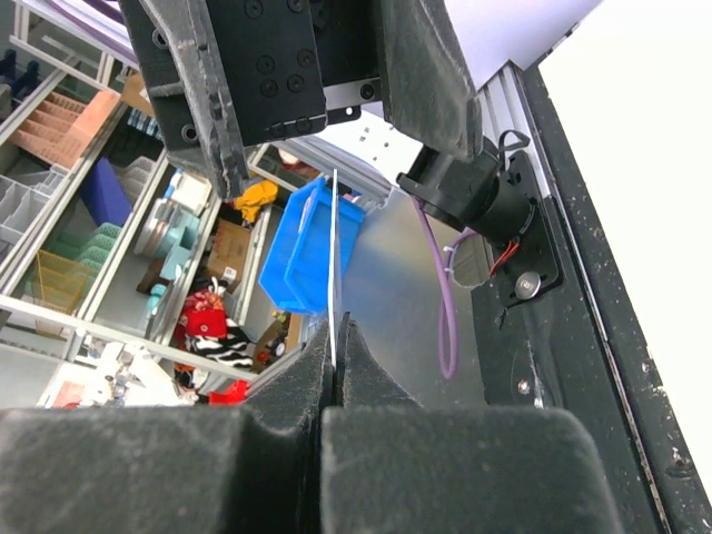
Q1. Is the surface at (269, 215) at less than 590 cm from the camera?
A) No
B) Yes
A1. B)

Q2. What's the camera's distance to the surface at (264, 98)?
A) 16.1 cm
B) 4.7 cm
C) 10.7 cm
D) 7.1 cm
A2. A)

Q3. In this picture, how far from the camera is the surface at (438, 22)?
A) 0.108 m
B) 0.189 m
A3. A)

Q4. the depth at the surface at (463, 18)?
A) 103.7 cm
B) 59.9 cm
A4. B)

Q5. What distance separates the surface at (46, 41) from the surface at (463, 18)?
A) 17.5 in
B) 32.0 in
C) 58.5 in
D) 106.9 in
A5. D)

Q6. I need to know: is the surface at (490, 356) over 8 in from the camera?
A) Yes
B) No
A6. A)

